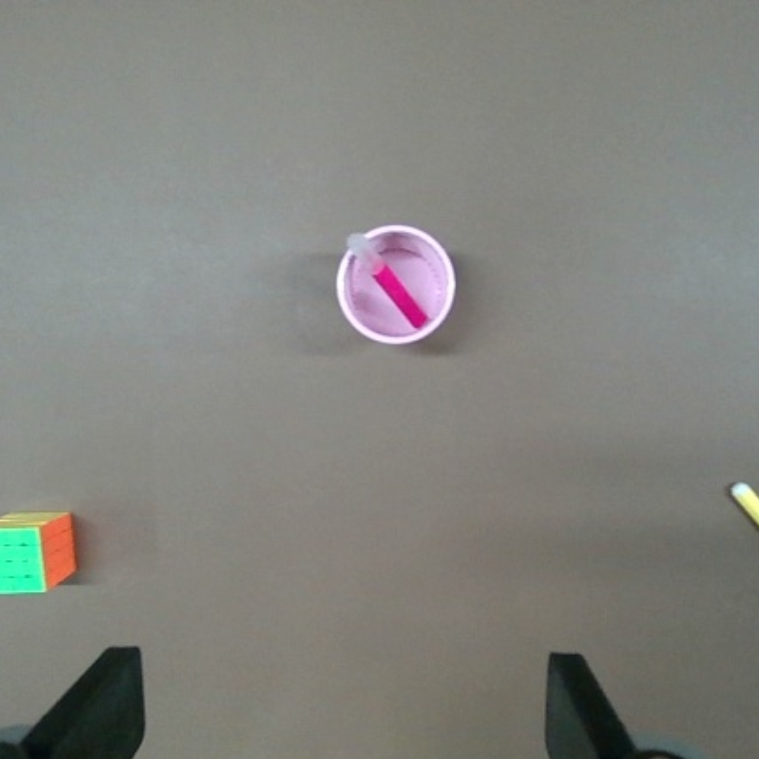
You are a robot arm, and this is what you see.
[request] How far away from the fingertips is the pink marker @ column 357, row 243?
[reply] About 40.9 centimeters.
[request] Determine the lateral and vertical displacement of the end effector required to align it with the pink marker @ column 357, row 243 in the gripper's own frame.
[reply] 1.4 centimeters to the left, 17.3 centimeters up.
